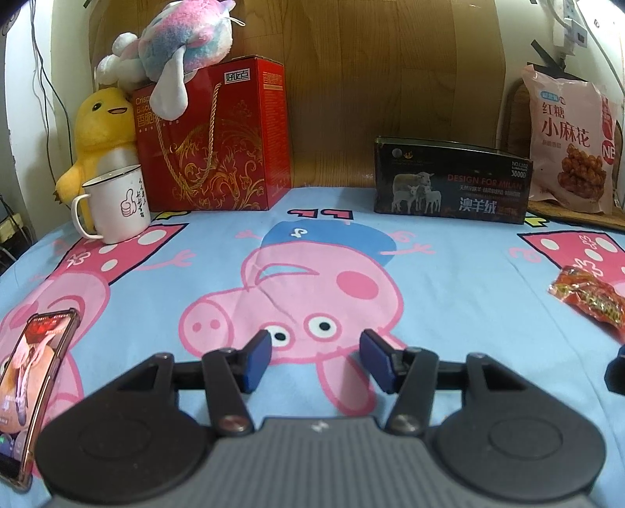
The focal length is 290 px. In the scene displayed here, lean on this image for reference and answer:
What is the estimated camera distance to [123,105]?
29.1cm

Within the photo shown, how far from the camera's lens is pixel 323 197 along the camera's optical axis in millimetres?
374

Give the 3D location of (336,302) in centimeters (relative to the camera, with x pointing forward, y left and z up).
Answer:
(19.3, -1.1, -2.3)

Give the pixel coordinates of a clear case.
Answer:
[33,395]

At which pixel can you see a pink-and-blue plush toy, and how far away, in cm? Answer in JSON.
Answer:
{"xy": [184, 39], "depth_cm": 23.1}

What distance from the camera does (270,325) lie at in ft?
0.577

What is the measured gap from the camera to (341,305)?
0.622 feet

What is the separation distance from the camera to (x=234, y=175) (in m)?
0.331

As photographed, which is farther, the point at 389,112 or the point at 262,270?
the point at 389,112

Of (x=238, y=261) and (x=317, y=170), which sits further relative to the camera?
(x=317, y=170)

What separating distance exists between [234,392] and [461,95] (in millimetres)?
475

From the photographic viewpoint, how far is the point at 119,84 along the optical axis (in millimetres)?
281

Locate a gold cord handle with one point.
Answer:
(212,133)

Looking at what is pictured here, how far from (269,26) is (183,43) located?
154 millimetres

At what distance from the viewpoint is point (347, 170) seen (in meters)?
0.436

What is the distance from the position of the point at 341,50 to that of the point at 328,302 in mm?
363

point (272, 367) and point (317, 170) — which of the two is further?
point (317, 170)

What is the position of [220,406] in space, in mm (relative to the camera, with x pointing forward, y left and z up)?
(64, 25, -34)

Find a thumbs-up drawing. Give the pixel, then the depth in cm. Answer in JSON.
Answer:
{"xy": [129, 206], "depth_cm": 28.9}

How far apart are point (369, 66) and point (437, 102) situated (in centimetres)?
11.6

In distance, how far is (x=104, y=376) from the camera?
5.32 inches

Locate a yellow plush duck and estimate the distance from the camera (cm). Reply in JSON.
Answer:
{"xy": [100, 133], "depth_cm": 27.7}
